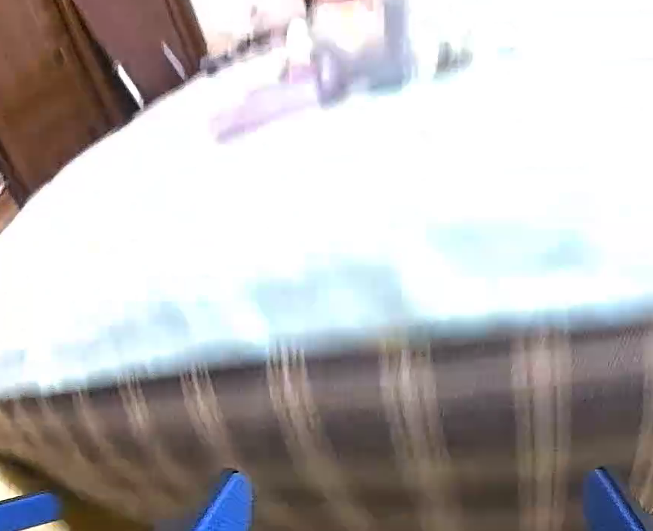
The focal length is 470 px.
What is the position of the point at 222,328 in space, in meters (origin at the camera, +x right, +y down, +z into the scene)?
(-0.039, 0.022, 0.169)

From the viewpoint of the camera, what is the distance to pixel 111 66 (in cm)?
140.9

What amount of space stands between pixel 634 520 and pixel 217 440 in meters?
0.163

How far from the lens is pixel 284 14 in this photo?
72.62 inches

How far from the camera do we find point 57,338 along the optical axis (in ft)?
0.707

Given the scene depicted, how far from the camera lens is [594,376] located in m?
0.121

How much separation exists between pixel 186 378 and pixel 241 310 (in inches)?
1.59

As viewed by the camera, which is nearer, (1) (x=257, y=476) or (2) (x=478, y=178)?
(2) (x=478, y=178)

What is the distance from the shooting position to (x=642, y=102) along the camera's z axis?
14.5 cm

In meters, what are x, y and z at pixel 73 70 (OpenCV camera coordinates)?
(-0.890, -0.701, 1.338)

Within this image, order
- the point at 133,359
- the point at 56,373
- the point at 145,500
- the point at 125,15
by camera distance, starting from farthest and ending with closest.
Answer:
1. the point at 125,15
2. the point at 145,500
3. the point at 56,373
4. the point at 133,359

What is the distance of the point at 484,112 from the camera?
18.3cm

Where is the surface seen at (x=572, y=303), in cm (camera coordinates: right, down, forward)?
(7.1, 0.9, 12.1)

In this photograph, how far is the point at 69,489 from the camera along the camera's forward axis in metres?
0.317

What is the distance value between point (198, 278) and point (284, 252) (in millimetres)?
39

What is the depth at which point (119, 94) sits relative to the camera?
4.836 ft

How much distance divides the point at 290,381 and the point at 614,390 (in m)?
0.110

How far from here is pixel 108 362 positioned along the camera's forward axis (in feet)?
0.646

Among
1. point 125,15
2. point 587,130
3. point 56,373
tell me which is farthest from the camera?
point 125,15

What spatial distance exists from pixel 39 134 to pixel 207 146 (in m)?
1.280

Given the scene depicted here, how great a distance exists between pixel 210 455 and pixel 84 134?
5.029ft

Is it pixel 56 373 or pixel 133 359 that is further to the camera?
pixel 56 373

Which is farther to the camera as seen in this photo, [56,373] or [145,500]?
[145,500]
